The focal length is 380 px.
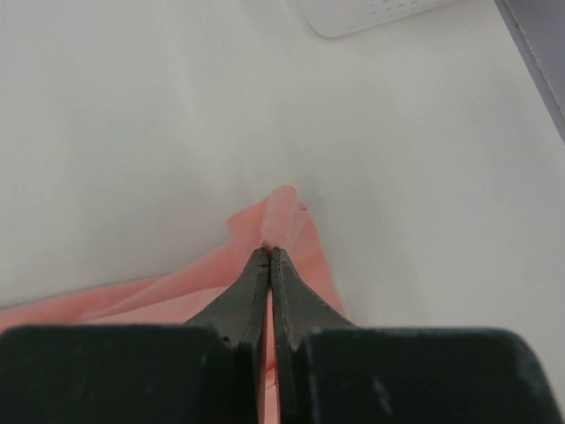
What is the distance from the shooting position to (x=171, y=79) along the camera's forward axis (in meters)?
0.253

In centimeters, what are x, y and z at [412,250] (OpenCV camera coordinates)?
(8.5, 2.5, 25.0)

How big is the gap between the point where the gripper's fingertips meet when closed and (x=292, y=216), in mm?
94

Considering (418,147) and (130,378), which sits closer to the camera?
(130,378)

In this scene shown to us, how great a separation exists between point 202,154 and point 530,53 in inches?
10.69

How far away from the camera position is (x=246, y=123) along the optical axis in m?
0.253

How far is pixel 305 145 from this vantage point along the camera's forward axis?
0.841 feet

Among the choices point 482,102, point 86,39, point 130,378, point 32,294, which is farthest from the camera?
point 482,102

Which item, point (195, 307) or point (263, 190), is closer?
point (195, 307)

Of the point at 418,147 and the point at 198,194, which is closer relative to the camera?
the point at 198,194

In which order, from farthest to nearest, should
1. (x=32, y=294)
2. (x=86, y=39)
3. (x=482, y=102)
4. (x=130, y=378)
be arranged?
(x=482, y=102), (x=86, y=39), (x=32, y=294), (x=130, y=378)

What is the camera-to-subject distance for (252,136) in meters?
0.252

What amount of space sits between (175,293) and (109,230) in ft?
0.180

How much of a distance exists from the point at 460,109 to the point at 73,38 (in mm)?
275

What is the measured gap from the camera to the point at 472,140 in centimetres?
27.7

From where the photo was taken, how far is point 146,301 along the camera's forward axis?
215 mm

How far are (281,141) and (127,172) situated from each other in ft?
0.327

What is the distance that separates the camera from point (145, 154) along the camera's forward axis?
0.238m

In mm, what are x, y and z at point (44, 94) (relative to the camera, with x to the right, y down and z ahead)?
(-151, -74, 237)

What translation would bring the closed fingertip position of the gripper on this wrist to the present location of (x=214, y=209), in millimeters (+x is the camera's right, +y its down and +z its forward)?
(-38, -19, 87)

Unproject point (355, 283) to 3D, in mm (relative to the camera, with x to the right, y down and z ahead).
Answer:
(45, 44, 239)

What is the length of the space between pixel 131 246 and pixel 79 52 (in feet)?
0.443

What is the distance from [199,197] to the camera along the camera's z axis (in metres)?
0.237

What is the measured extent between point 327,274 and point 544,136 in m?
0.200

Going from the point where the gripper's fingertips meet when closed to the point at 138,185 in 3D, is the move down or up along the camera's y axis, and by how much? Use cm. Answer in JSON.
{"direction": "up", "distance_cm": 3.4}

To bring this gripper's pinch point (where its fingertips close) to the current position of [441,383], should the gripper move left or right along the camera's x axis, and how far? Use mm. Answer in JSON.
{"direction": "right", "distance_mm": 17}

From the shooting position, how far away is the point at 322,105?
265 millimetres
